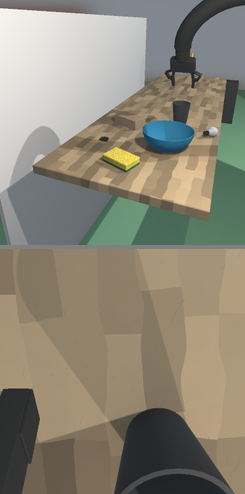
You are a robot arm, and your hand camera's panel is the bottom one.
Q1. Relative to my gripper, is the cup on the left or the right?
A1. right

Q2. What forward advance puts the fingertips level with the cup? [m] Number only.
A2. 0.03

